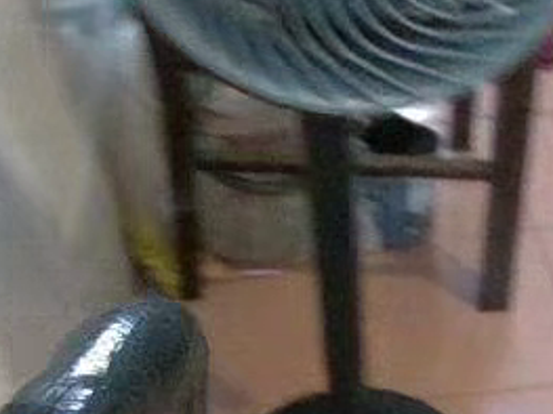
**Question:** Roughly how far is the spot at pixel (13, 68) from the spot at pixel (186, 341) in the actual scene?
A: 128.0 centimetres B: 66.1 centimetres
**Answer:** B

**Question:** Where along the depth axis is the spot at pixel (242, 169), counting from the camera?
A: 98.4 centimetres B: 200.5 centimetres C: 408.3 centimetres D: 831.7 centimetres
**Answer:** A

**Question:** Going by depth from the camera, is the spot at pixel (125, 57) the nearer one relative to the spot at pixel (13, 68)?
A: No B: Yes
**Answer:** A

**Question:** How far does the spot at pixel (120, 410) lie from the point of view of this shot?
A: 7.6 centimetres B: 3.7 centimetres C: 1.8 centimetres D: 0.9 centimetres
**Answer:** A

